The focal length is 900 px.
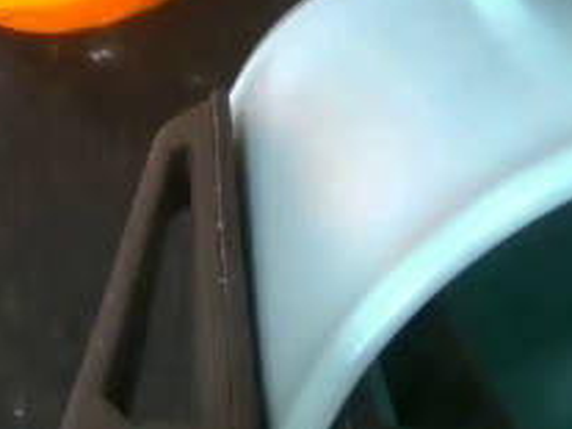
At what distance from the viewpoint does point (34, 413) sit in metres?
0.22

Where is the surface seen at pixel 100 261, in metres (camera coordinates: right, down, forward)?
(-0.044, 0.011, 0.211)

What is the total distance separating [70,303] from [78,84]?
0.05 meters

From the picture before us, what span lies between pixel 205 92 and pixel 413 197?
134 mm

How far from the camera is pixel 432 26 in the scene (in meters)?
0.10

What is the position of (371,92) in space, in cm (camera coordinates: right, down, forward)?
(0.8, -1.2, 9.2)

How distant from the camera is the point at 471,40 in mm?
92

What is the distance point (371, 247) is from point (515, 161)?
1.3cm

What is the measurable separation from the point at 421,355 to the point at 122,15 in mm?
97

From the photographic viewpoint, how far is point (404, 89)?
88mm

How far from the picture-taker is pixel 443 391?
78 millimetres

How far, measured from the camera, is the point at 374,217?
0.07m

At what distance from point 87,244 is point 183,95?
4.3 cm

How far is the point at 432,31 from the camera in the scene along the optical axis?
9.8cm

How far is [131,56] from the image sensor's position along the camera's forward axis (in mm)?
200

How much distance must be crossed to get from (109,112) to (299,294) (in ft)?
0.44

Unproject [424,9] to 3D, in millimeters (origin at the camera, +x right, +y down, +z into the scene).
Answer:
(15, -23, 104)

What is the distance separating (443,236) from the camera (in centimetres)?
6.7
